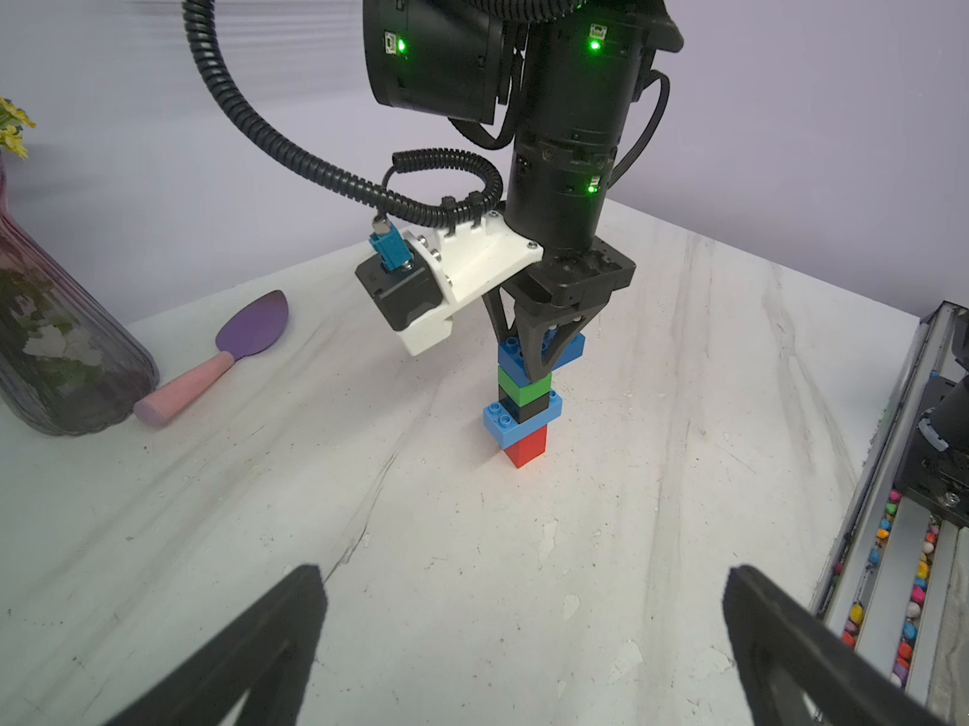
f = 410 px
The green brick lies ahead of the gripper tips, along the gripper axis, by 0.209 metres.
